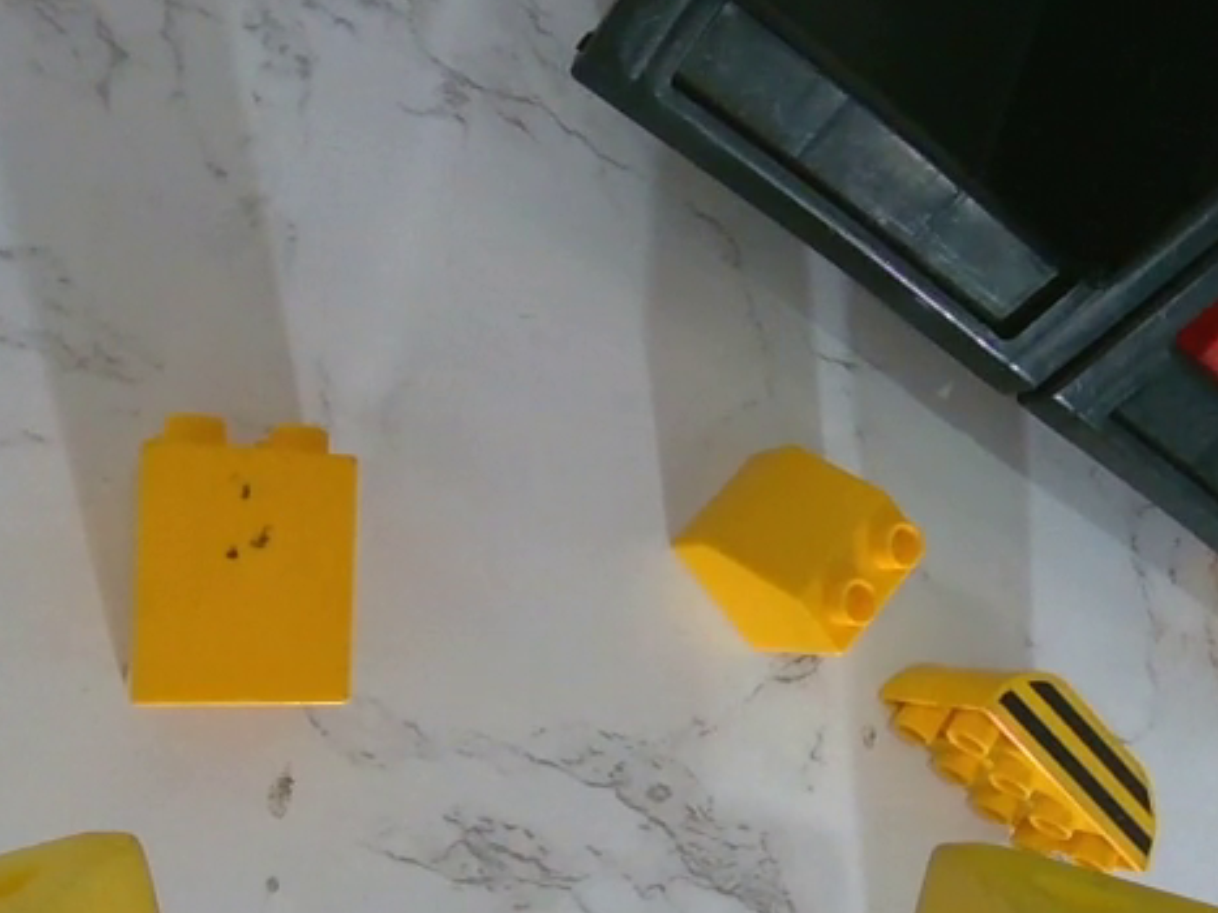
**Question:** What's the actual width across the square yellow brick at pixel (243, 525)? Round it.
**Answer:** 3 centimetres

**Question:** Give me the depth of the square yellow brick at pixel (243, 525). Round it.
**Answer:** 15 centimetres

